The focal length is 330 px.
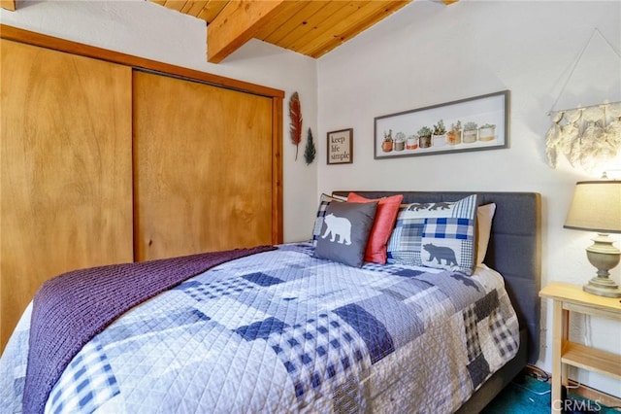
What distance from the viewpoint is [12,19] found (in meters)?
1.73

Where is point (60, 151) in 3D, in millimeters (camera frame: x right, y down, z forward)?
(-1461, -326, 1900)

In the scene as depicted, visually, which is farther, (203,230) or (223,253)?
(203,230)

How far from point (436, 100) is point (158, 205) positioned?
208 cm

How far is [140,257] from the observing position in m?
2.22

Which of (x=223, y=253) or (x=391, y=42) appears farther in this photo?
(x=391, y=42)

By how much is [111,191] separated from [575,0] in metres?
2.86

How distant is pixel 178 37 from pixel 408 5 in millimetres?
1698

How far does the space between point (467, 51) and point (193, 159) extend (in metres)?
2.03

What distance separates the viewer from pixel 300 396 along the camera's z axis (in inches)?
30.9

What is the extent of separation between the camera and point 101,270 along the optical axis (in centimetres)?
154

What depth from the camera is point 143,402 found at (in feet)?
2.10

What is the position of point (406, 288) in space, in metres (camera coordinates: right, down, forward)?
(0.40, 0.34, 1.37)

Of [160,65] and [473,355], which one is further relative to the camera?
[160,65]

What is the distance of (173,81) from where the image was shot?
231 cm

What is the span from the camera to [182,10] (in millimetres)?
2291

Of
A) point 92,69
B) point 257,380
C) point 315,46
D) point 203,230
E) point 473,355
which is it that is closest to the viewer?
point 257,380

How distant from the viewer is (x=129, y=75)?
2104 millimetres

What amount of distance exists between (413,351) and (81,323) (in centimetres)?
103

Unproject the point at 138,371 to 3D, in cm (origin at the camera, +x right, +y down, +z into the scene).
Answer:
(-38, 36, 71)

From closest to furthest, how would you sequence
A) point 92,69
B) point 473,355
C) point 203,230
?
point 473,355 < point 92,69 < point 203,230

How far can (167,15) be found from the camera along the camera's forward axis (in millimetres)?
2258

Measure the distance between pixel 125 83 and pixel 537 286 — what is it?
2.75 metres
